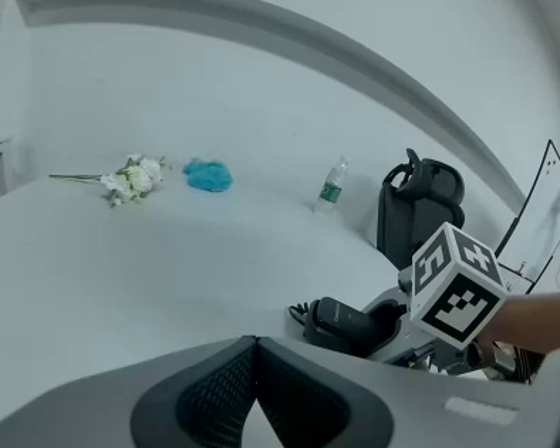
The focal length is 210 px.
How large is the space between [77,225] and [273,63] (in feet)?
3.204

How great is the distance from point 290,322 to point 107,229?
0.339m

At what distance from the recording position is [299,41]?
833 millimetres

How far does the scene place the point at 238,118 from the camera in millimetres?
899

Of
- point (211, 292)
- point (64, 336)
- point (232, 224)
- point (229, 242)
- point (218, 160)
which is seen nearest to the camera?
point (64, 336)

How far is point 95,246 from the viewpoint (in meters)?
0.256

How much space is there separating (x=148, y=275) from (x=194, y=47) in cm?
98.1

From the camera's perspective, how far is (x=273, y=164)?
1.017 meters

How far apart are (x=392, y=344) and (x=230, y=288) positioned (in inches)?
8.72

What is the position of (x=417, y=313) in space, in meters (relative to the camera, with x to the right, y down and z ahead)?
(0.116, 0.072, 0.157)

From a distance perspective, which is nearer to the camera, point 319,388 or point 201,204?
point 319,388

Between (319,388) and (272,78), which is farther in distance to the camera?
(272,78)

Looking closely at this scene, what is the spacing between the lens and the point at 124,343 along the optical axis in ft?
0.530

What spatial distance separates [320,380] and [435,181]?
117.7cm

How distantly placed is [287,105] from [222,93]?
29.9cm

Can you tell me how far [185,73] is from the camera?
77.0 cm

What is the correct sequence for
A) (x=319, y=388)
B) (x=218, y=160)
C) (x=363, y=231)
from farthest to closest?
(x=218, y=160) → (x=363, y=231) → (x=319, y=388)

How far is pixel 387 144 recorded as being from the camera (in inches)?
44.78

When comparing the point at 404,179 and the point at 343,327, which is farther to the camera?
the point at 404,179

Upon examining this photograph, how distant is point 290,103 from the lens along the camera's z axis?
0.932m

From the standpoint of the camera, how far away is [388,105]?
1.054 metres

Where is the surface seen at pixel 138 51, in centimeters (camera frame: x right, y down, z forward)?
(-58.6, -76.9, 67.8)

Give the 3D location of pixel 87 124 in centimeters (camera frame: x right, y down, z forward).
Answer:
(-87.6, -48.6, 72.3)
